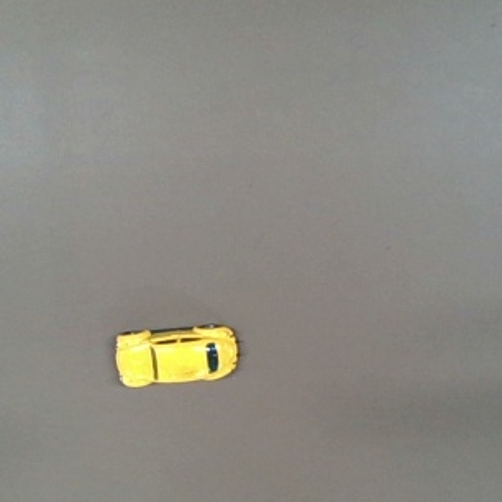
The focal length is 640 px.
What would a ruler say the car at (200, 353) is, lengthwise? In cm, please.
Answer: Maybe 10.4 cm.
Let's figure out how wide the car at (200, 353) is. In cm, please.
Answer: About 4.5 cm.
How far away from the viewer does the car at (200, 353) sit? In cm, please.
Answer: Somewhere near 53.3 cm.
